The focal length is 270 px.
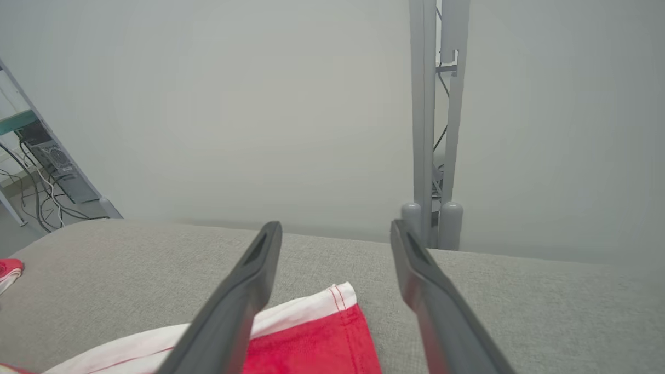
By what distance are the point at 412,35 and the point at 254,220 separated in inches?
21.10

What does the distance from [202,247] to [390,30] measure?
0.38 meters

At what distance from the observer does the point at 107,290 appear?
11.21 inches

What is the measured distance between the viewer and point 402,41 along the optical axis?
0.39 m

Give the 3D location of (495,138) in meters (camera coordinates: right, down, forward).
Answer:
(0.252, -0.074, 0.421)

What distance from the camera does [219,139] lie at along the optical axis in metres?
0.59

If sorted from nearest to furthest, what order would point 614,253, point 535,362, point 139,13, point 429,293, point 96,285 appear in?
point 429,293 → point 535,362 → point 96,285 → point 614,253 → point 139,13

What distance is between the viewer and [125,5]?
494 millimetres

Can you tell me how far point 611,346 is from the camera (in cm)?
15.7

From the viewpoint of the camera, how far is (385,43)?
1.309ft

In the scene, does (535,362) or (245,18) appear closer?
(535,362)

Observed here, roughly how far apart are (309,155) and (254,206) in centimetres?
22.8

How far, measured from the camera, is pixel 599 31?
1.030ft

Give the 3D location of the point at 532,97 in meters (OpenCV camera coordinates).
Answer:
(0.276, -0.124, 0.374)

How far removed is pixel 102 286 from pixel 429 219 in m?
0.51

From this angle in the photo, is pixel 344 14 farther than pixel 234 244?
Yes

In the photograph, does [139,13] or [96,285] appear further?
[139,13]

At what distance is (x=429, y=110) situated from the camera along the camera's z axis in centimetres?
42.5

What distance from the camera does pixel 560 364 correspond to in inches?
6.07

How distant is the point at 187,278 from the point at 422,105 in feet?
1.29

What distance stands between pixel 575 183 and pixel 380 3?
1.295ft

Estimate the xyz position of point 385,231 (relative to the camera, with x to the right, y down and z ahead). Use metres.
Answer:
(0.114, 0.097, 0.581)

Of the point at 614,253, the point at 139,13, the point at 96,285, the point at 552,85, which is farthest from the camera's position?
the point at 139,13
